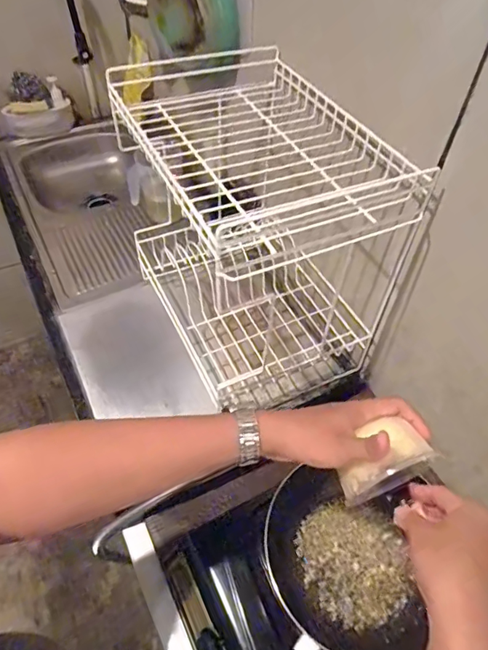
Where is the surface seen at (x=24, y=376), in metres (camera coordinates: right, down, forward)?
(-0.994, 0.234, 2.084)

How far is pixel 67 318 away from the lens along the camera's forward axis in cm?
94.8

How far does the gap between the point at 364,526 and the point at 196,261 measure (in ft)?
1.994

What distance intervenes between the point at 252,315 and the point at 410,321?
0.321 metres

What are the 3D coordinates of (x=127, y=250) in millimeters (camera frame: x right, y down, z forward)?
(-320, -204, 1261)

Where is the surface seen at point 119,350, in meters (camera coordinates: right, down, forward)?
(-0.255, 0.052, 0.943)

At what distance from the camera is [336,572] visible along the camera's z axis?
60.5cm

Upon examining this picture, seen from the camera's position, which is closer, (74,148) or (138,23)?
(138,23)

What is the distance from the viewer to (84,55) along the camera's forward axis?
1379mm

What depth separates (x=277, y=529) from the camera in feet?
2.065

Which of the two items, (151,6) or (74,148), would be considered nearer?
(151,6)

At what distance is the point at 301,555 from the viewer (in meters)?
0.615

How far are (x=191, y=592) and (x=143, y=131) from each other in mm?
771

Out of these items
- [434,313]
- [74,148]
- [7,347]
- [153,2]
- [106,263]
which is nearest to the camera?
[434,313]

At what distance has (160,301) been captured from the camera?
0.968 metres

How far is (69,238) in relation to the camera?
122.0 cm

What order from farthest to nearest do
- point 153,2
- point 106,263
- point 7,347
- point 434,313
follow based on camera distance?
point 7,347
point 106,263
point 153,2
point 434,313

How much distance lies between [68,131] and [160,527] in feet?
4.091

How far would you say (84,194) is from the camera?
1.523 metres

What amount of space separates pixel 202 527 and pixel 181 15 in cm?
94.4

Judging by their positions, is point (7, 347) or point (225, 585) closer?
point (225, 585)

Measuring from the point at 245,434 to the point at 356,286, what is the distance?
1.504 feet

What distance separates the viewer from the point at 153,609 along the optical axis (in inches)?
27.81
